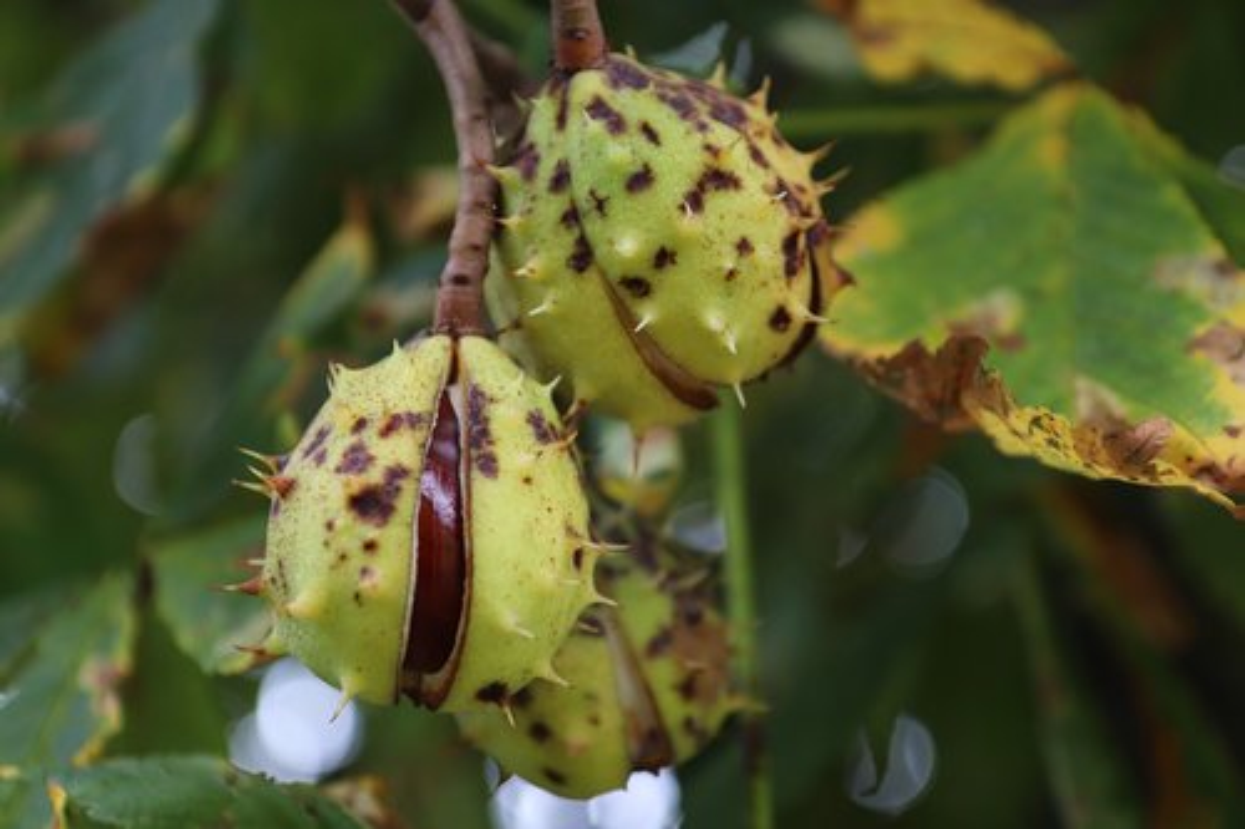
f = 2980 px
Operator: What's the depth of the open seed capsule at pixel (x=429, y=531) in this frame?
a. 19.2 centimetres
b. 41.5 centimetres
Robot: b
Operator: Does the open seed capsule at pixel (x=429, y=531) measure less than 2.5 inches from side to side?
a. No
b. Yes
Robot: b
